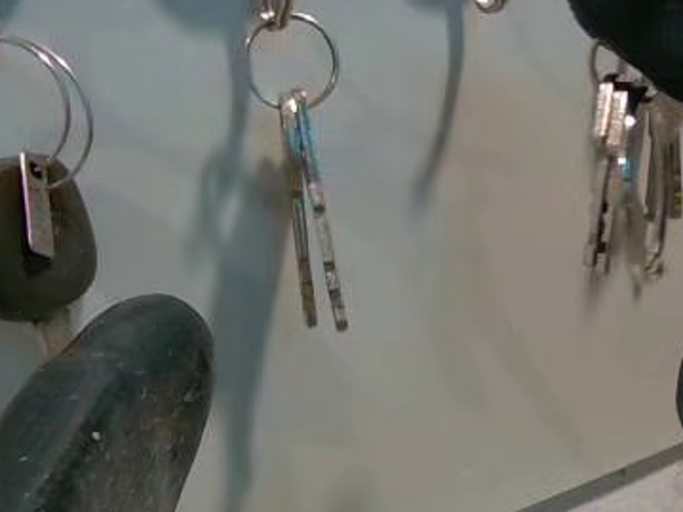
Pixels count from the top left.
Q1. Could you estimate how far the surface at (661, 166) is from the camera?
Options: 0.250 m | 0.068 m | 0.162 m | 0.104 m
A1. 0.250 m

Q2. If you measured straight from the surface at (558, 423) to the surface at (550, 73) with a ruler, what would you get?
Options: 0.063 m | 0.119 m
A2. 0.119 m

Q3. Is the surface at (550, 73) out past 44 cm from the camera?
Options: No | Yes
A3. No

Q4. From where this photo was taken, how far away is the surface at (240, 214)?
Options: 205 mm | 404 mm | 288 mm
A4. 205 mm

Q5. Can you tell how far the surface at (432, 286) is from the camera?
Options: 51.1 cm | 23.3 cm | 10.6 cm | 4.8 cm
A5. 23.3 cm

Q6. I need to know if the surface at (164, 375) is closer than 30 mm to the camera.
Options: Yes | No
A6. No

